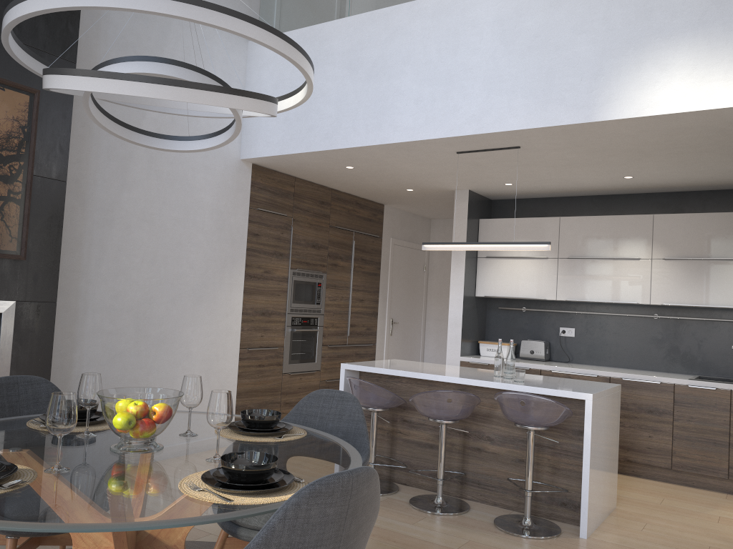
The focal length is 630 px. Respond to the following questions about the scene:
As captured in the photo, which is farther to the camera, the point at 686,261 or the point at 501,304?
the point at 501,304

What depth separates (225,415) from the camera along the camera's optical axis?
6.58ft

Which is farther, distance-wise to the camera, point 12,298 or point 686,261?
point 686,261

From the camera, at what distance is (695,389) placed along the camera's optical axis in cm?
507

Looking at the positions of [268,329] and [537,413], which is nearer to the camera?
[537,413]

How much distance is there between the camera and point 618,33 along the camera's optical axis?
151 inches

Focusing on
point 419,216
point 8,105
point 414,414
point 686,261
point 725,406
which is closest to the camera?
point 8,105

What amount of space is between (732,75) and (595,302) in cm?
293

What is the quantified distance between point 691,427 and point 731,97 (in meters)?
2.77

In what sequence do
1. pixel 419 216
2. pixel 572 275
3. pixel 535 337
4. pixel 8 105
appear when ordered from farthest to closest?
pixel 419 216 → pixel 535 337 → pixel 572 275 → pixel 8 105

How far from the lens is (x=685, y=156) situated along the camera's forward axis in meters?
4.56

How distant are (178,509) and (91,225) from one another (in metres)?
3.28

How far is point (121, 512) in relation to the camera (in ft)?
4.91

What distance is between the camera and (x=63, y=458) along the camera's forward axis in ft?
6.38

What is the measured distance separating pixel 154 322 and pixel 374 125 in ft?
7.32

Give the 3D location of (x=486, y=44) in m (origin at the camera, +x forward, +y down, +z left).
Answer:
(4.31, -1.56, -0.81)

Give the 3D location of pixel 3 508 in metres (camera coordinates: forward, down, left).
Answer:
(1.48, 0.55, 0.85)

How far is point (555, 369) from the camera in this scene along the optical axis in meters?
5.69

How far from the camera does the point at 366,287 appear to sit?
724cm

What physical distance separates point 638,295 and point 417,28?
3007 millimetres

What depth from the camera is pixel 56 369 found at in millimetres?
4168

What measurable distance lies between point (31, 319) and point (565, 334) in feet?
15.3

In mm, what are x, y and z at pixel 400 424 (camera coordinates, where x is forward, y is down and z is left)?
(4692, 1109, -251)
